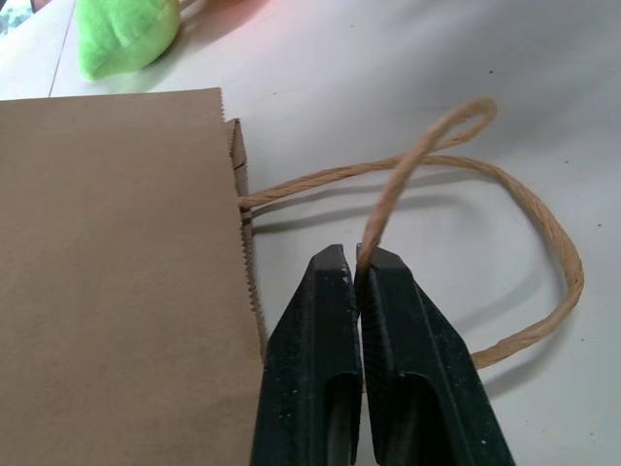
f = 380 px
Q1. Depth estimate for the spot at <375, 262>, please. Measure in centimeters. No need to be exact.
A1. 8

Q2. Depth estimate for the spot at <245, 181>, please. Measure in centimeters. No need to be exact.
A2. 17

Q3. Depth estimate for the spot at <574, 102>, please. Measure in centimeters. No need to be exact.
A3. 12

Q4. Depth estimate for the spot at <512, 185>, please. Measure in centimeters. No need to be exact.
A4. 12

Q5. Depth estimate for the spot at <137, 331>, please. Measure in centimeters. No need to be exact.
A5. 11

